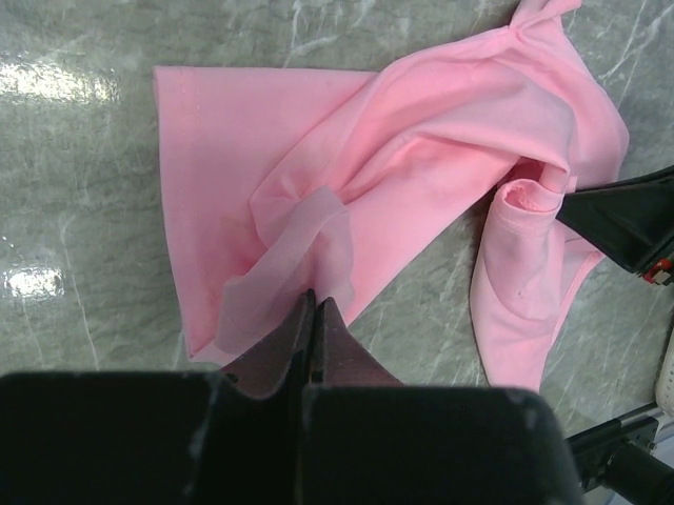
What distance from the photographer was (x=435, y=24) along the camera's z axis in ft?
0.85

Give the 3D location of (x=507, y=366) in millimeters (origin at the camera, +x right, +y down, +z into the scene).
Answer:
(152, 99, 364)

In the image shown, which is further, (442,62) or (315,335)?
(442,62)

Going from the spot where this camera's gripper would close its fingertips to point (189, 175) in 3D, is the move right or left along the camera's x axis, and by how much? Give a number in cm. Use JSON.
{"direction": "left", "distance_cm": 7.0}

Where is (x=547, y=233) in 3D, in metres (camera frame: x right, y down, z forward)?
(0.151, -0.016, 0.291)

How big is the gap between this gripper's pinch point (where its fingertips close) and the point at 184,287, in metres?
0.10

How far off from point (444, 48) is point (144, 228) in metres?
0.20

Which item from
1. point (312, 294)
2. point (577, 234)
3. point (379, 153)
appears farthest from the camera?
point (577, 234)

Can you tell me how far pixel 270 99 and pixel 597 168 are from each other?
278 mm

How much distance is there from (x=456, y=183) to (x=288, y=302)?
5.96 inches

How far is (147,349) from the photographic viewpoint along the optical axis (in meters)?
0.23

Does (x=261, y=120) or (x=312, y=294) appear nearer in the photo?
(x=312, y=294)

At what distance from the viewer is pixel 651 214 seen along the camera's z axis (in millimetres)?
285

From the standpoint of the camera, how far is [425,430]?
31 millimetres

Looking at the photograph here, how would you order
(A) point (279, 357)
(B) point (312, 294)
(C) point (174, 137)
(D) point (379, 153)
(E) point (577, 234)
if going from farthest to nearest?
(E) point (577, 234)
(D) point (379, 153)
(C) point (174, 137)
(B) point (312, 294)
(A) point (279, 357)

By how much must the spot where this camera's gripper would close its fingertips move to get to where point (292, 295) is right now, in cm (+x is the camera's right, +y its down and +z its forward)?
(-1.1, -0.2, 1.4)

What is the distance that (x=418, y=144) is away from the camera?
251 mm

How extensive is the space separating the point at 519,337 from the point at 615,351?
0.21 m

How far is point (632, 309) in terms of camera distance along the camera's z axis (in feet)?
1.54

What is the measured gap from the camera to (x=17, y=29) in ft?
0.56

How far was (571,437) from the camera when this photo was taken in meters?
0.48

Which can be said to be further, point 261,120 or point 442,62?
point 442,62

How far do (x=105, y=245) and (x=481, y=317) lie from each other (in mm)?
272

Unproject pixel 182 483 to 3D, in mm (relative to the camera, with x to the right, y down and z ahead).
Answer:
(-12, 17, 31)

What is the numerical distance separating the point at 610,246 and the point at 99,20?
1.151 feet

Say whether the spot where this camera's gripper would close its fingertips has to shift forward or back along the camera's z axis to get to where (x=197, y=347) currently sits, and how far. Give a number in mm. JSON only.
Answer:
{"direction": "forward", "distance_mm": 79}

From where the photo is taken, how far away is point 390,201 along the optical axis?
9.61 inches
